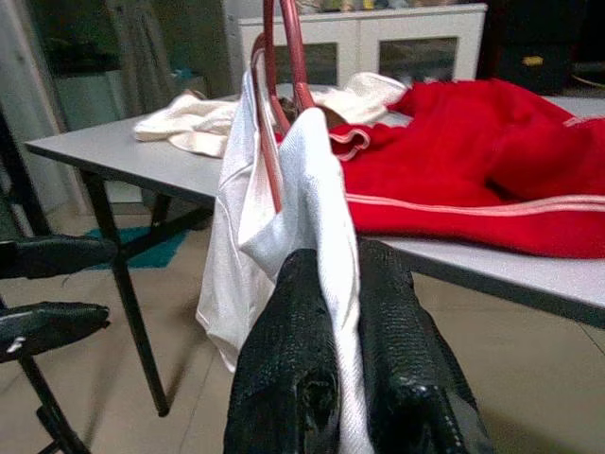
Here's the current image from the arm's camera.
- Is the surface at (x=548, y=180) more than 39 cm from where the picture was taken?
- no
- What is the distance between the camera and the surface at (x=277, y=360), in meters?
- 0.057 m
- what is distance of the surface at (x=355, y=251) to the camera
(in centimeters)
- 7.1 cm
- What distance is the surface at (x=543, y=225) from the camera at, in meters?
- 0.254 m
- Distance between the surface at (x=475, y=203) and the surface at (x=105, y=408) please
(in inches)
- 39.9 in
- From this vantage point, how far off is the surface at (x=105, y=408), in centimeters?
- 93.9 cm
